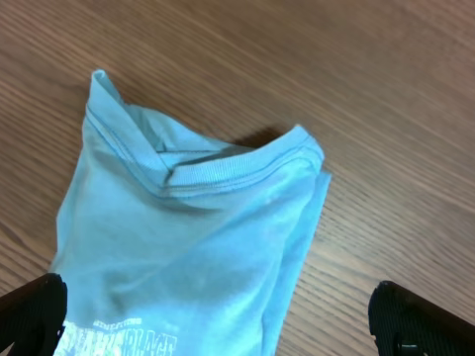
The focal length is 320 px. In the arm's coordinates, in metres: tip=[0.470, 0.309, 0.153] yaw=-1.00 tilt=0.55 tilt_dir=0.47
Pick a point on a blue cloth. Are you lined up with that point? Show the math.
Blue cloth: pixel (190, 212)
Where the gripper would land: (207, 245)
Error right in the image ≈ -0.012 m
Error up in the image ≈ 0.022 m
Image right, in the arm's axes = (cos(yaw), sin(yaw)) = (cos(-1.00), sin(-1.00)) = (0.540, -0.841)
Image up, in the arm's axes = (-sin(yaw), cos(yaw)) = (0.841, 0.540)
Move = error right × image right + error up × image up = -0.012 × (0.540, -0.841) + 0.022 × (0.841, 0.540) = (0.012, 0.022) m
Target = tip + move = (0.470, 0.309) + (0.012, 0.022) = (0.482, 0.331) m
Distance to move = √(0.012² + 0.022²) = 0.025 m
Lined up (within 0.02 m)? 0.025 ≥ 0.02, so no
